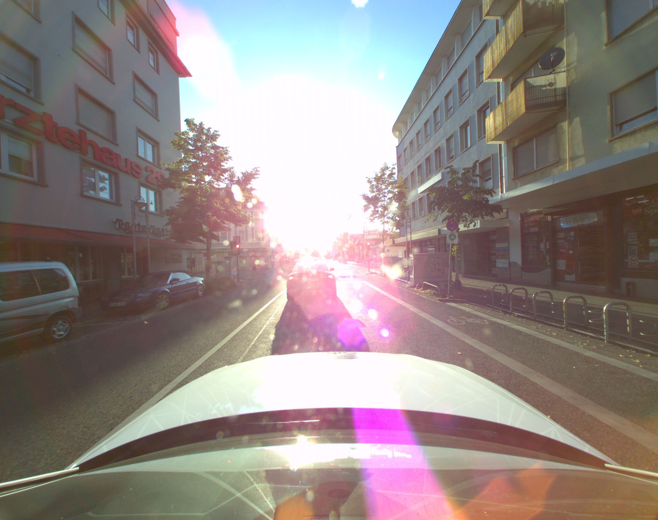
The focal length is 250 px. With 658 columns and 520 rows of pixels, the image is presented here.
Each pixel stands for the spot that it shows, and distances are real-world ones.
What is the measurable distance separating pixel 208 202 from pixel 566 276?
54.8 ft

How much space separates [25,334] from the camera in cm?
478

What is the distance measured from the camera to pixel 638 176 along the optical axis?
24.0ft

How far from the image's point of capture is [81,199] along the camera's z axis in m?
10.7

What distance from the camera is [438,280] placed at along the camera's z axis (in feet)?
38.7

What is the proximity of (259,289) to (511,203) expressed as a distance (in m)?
13.1

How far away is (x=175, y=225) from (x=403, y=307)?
45.7 feet

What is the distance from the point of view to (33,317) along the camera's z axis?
487 centimetres

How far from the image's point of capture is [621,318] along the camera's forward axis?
212 inches

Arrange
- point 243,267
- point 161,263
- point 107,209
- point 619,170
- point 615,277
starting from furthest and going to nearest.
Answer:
1. point 243,267
2. point 161,263
3. point 107,209
4. point 615,277
5. point 619,170

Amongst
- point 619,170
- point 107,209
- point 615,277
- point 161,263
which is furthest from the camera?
point 161,263

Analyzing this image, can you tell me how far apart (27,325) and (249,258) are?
4122cm

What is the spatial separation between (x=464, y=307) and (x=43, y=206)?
601 inches

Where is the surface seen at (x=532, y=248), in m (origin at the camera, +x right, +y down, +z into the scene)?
(9.03, -0.46, 11.20)

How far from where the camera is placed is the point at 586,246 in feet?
33.8

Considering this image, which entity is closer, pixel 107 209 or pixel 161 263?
pixel 107 209

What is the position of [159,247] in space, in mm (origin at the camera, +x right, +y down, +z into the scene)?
(-9032, -553, 12734)

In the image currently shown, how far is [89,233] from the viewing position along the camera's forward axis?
10.7 meters

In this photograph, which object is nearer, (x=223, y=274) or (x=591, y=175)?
(x=591, y=175)

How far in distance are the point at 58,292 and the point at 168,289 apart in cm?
373

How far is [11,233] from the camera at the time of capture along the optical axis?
6967 mm

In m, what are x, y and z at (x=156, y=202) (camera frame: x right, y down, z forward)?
(-11.41, -3.57, 15.85)

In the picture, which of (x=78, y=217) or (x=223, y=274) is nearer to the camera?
(x=78, y=217)
